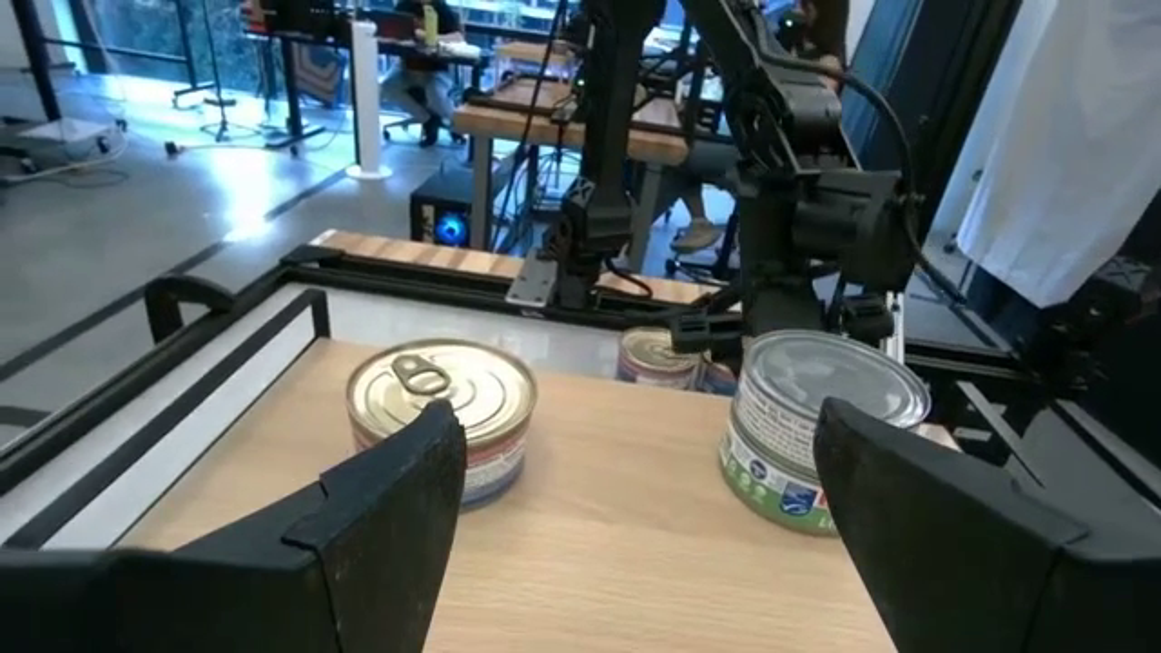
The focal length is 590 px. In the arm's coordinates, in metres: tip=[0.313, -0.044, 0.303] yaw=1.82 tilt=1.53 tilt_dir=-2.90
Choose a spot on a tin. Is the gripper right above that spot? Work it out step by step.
Tin: at (425, 370)
Going straight down, the gripper lands: below the image
Offset right in the image ≈ -0.078 m
Offset up in the image ≈ 0.164 m
Image right, in the arm's axes = (cos(yaw), sin(yaw)) = (cos(1.82), sin(1.82)) = (-0.247, 0.969)
Image up, in the arm's axes = (-sin(yaw), cos(yaw)) = (-0.969, -0.247)
Move = offset right · image right + offset up · image up = -0.078 · (-0.247, 0.969) + 0.164 · (-0.969, -0.247) = (-0.140, -0.116) m
Goal = tip + move = (0.313, -0.044) + (-0.140, -0.116) = (0.173, -0.160) m
Length of the move = √((-0.140)² + (-0.116)²) = 0.182 m
Lined up (within 0.02 m)? 0.182 ≥ 0.02, so no
